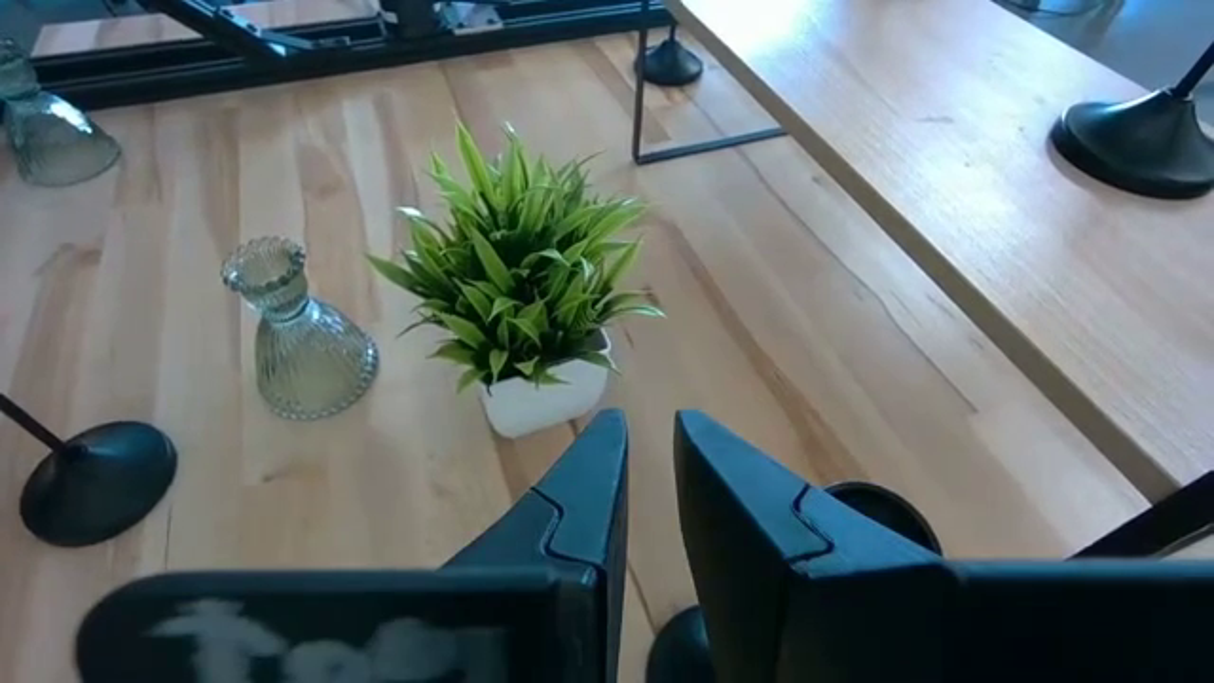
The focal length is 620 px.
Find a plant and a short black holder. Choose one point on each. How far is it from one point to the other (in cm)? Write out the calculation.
Plant: at (513, 272), depth ≈ 25.1 cm
Short black holder: at (99, 482), depth ≈ 30.6 cm
Difference in the image plane ≈ 23.8 cm
Depth difference = 30.6 − 25.1 = 5.5 cm
Straight-line distance = √(difference in the image plane² + depth difference²) = √(23.8² + 5.5²) = 24.4 cm
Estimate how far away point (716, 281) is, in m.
0.432
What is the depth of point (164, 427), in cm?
34.5
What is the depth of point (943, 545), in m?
0.314
